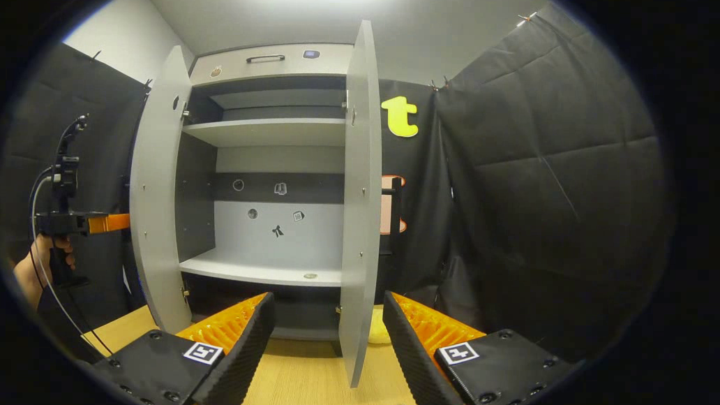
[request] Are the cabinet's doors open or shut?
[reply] Both doors are open.
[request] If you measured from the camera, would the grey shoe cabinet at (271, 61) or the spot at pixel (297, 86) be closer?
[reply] grey shoe cabinet at (271, 61)
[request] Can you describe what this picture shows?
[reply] A fisheye view past two black and orange gripper jaws shows a grey cabinet with shelves, surrounded by black fabric hangings, with a hand holding a device at the left.
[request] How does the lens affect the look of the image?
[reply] It is a wide fisheye view, with curved distortion and dark, rounded edges.
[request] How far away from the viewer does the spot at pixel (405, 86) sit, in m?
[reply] 1.078
